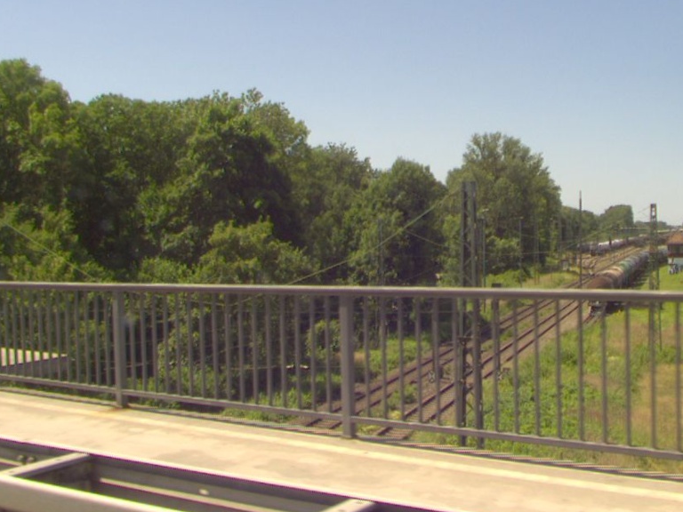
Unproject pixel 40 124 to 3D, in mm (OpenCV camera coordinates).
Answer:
(-22040, -9352, 66055)

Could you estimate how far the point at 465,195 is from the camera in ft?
83.7

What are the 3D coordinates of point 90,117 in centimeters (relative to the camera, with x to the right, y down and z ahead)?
(-2107, -1121, 7556)

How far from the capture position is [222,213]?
7075 centimetres

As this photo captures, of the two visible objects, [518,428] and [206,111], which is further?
[206,111]

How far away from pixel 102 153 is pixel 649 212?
153 ft

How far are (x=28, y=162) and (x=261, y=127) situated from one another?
1966cm

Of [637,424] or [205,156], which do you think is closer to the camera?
[637,424]

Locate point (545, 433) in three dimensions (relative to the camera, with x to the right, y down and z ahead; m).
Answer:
(9.01, 7.51, 37.80)

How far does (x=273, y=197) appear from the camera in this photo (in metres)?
74.1

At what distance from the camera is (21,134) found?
65676 millimetres

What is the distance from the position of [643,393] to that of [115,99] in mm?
52719

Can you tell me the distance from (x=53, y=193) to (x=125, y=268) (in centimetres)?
849

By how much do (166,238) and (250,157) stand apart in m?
9.63

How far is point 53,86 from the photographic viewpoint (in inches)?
2818

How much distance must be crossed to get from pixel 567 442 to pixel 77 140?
47.6m

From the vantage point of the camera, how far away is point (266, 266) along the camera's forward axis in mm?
56429

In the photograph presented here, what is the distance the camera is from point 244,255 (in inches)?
2216

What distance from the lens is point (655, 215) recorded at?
63.2m

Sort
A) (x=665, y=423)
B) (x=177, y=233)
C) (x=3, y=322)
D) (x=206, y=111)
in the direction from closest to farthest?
1. (x=3, y=322)
2. (x=665, y=423)
3. (x=177, y=233)
4. (x=206, y=111)

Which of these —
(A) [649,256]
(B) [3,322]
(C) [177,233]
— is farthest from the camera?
(C) [177,233]

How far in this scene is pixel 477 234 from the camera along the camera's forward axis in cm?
2543
